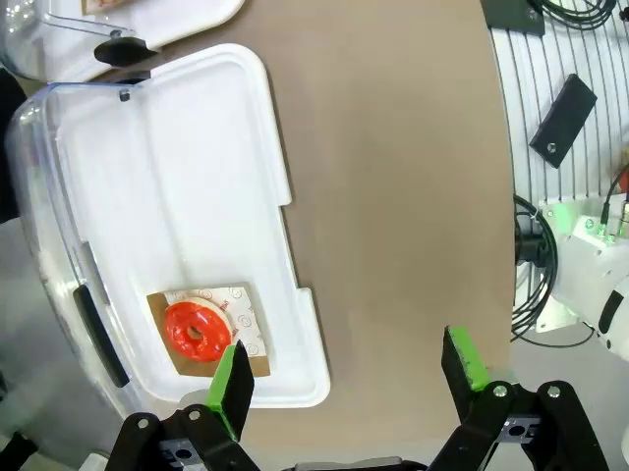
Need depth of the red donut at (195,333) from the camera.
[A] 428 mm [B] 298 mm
A
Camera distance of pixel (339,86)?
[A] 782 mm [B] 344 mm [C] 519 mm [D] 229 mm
B
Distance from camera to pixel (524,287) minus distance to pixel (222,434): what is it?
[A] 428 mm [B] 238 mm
A
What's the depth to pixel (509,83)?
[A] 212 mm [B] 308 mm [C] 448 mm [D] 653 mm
C
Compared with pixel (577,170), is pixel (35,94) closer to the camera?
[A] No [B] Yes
B
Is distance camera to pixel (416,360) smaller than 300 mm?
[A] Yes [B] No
B
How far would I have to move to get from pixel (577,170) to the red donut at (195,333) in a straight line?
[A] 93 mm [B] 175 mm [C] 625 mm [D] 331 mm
C
